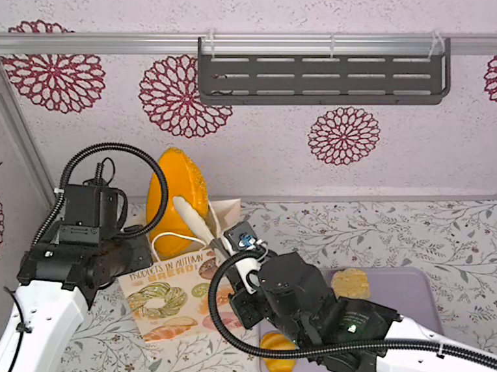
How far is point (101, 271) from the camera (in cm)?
56.1
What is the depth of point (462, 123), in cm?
112.3
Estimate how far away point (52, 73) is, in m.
1.005
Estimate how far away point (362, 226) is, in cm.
118.7
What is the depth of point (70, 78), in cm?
101.8
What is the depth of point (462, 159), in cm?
119.8
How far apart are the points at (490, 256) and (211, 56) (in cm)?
76.6
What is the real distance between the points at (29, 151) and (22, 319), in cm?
76.5
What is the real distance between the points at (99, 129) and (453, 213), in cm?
88.0
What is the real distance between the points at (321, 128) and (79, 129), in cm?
55.9
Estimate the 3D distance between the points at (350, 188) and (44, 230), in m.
0.854
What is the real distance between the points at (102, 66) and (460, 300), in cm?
90.7
